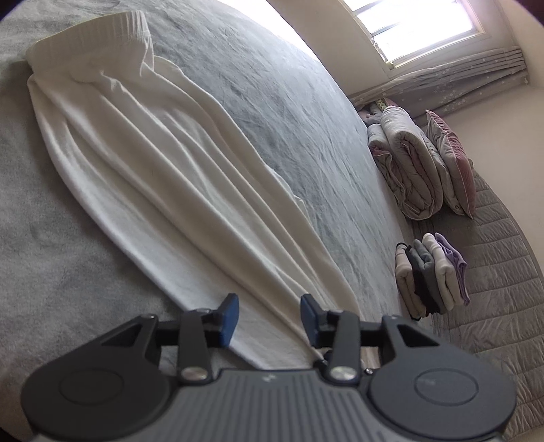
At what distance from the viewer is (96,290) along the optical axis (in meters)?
0.100

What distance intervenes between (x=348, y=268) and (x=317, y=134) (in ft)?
0.913

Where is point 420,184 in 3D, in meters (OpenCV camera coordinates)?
(0.758, -0.276, 1.082)

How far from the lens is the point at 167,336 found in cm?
8.4

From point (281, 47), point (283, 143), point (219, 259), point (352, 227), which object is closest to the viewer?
point (219, 259)

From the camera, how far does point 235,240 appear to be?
0.169 meters

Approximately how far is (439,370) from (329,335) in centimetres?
5.0

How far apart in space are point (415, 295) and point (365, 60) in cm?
233.7

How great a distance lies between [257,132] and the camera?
283 mm

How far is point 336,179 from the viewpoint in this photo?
1.544 ft

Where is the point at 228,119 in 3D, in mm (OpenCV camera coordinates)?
(-35, -105, 203)

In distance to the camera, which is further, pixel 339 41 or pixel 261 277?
pixel 339 41

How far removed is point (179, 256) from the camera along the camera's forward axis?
146mm

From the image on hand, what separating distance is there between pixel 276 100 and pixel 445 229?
122.1cm

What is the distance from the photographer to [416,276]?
1.922 ft

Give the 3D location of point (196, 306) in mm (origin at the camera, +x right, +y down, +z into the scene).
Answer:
(-42, 39, 142)

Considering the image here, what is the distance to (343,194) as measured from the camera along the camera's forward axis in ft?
1.541

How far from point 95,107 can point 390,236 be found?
759 millimetres

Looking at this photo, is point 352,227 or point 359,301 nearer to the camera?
point 359,301

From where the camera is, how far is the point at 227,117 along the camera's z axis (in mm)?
202

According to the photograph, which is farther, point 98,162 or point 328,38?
point 328,38

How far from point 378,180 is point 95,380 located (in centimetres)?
100.7

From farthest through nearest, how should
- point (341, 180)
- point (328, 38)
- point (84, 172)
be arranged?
point (328, 38) → point (341, 180) → point (84, 172)
